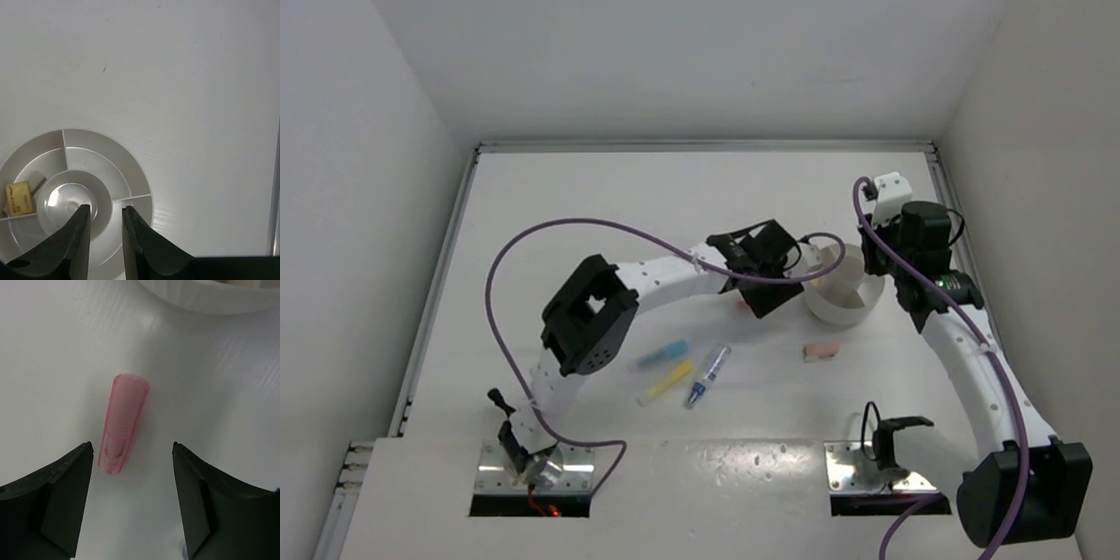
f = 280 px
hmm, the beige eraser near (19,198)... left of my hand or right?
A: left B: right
A
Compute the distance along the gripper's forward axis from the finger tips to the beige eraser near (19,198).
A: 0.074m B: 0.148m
A
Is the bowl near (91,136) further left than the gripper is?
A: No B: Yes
B
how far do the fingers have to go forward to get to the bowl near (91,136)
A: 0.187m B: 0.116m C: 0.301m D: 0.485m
B
